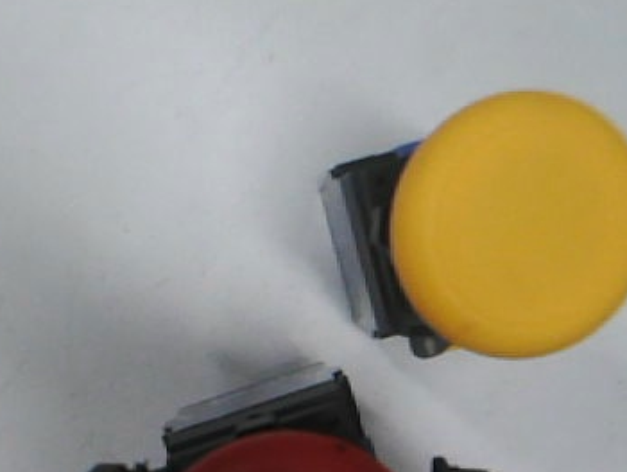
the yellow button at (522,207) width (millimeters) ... 38
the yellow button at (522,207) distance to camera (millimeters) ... 125
